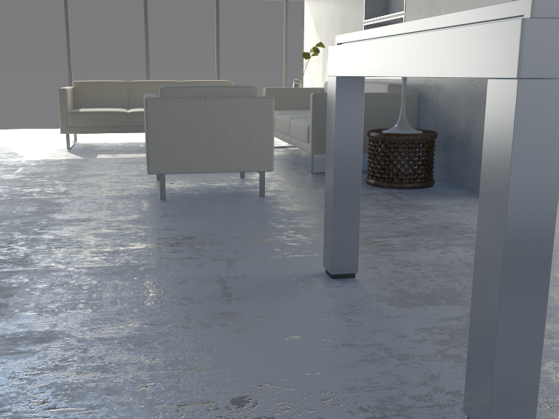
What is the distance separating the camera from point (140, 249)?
2.70 meters

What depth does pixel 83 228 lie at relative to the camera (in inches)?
121

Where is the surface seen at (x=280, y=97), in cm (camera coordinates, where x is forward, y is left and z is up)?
(638, -1, 111)

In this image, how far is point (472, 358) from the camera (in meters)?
1.35

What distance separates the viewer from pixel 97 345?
5.72 ft

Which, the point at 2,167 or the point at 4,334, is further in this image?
the point at 2,167

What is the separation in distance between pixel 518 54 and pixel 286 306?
115 cm

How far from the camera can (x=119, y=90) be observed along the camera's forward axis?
6816 mm

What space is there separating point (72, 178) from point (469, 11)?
368cm

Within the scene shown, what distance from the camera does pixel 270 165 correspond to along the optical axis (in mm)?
3845

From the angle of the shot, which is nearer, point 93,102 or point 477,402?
point 477,402

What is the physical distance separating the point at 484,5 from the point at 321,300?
2585 millimetres

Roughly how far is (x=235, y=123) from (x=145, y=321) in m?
2.02

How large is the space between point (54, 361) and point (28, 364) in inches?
2.5

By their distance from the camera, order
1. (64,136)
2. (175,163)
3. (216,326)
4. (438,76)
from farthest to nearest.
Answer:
(64,136) > (175,163) > (216,326) > (438,76)

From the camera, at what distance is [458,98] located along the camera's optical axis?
426 centimetres

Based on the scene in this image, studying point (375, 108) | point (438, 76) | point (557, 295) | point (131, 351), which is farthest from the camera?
point (375, 108)

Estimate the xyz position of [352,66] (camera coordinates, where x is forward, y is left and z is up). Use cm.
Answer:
(202, -23, 44)

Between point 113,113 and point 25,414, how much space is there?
5200 mm

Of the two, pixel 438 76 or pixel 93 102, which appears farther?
pixel 93 102

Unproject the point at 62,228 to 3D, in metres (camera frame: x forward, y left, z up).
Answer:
(3.05, 1.04, -0.09)

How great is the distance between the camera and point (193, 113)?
3.69 metres

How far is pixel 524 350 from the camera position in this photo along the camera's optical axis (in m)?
1.27
